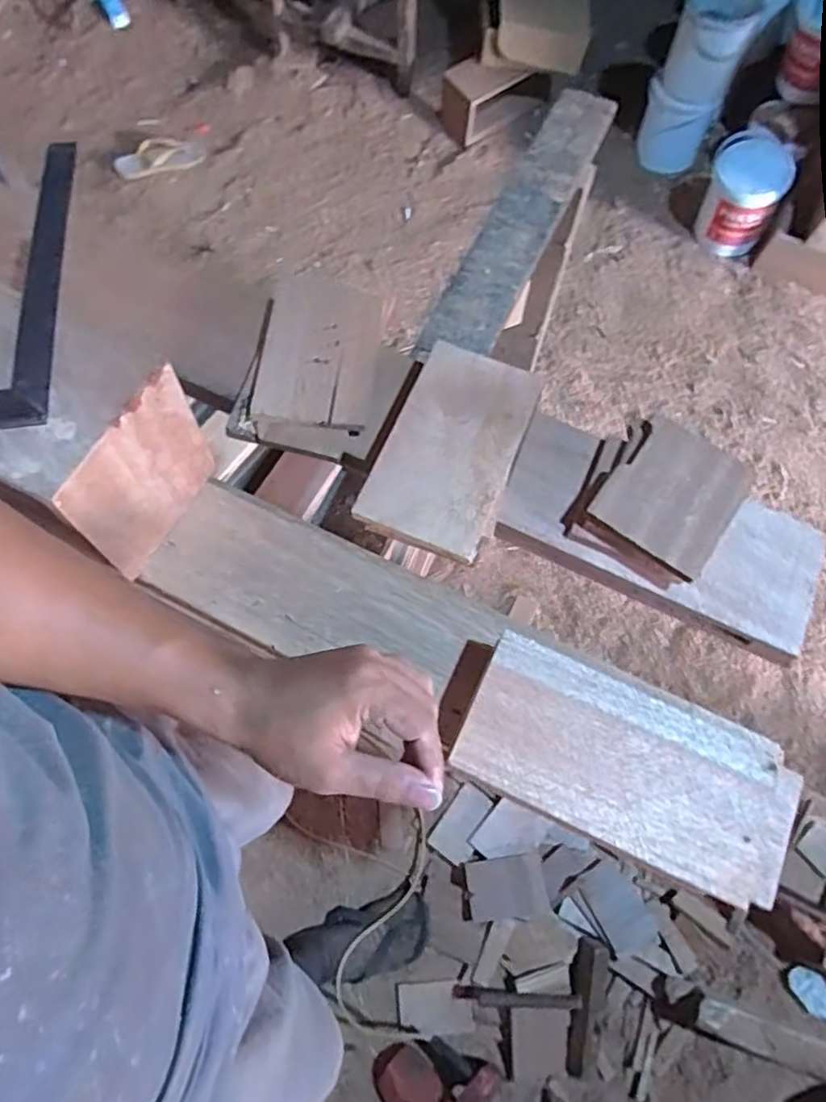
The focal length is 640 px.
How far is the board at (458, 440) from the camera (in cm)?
58.5
